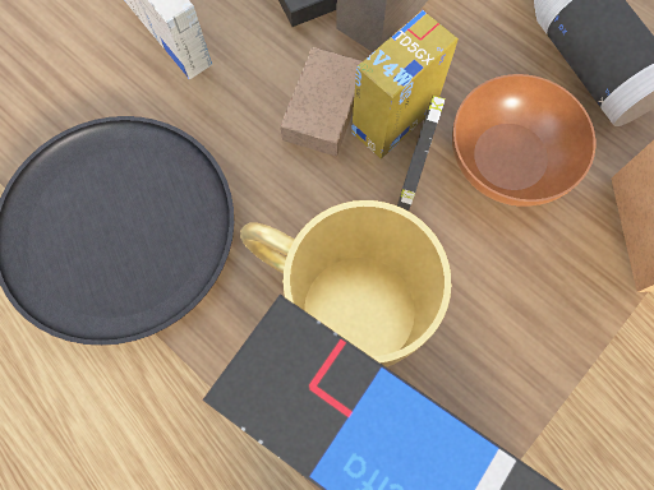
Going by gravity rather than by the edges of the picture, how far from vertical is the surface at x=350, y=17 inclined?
Approx. 0 degrees.

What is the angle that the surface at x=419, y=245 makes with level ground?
Approx. 89 degrees.

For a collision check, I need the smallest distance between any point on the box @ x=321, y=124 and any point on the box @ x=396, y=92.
Approx. 0.4cm.

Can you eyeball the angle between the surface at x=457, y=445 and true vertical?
Approx. 90 degrees.

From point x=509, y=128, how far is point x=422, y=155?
Approx. 8.3cm.

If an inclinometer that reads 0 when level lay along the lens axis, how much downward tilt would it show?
Approx. 73 degrees.

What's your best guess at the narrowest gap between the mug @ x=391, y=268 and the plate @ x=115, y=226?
Approx. 2.3cm.

